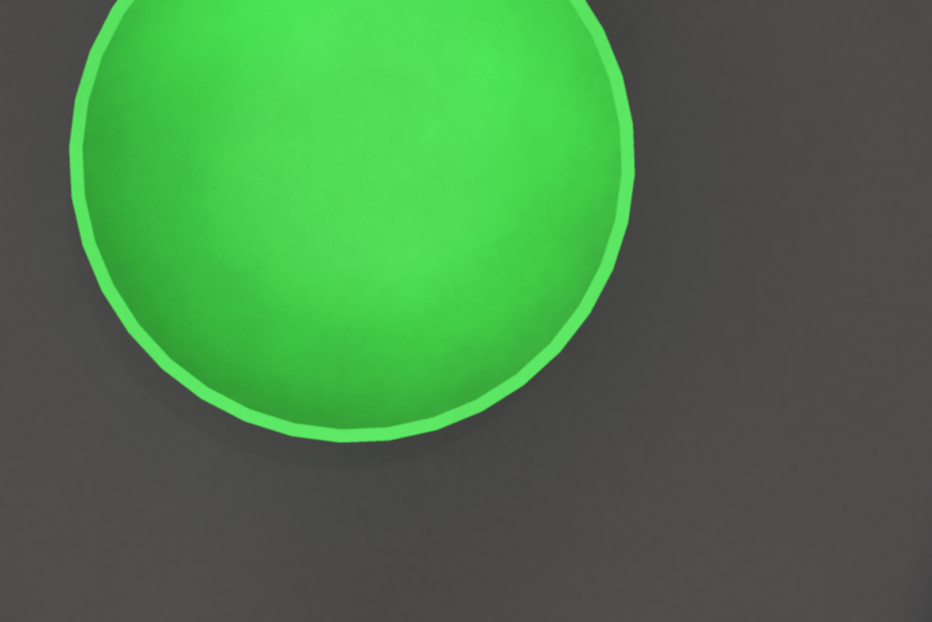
Input: Estimate the camera's range to the spot at pixel <113, 262>.
Output: About 42.0 cm.
Input: Report the depth value at the spot at pixel <450, 327>.
Output: About 44.8 cm.
Input: Report the point-to-point distance between the spot at pixel <38, 223> and the bowl located at <352, 199>.
Output: About 8.2 cm.
Input: Please estimate how far the spot at pixel <80, 596> lies from the spot at pixel <244, 1>.
Output: About 15.9 cm.
Input: Less than 70 cm between the lens and the bowl located at <352, 199>?
Output: Yes.
